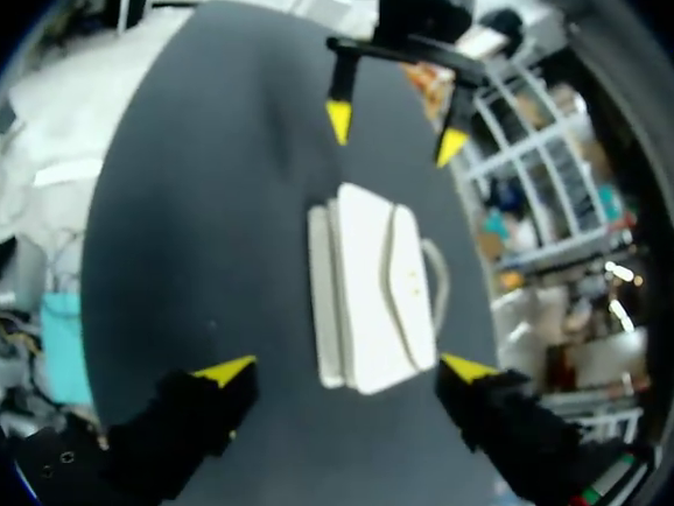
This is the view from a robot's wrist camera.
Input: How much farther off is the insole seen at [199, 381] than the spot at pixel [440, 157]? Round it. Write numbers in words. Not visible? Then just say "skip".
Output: skip
Input: Which is at a greater distance from the camera, the spot at pixel [344, 258] or the spot at pixel [427, 313]?
Output: The spot at pixel [427, 313]
Input: what is distance of the handbag to the camera
Round it. Write numbers in words. Not visible? Then just say "skip".
Output: Twenty-three centimetres
Input: What distance is the spot at pixel [504, 350] from the camera at? Round it. Write numbers in words.
Output: Two hundred thirty centimetres
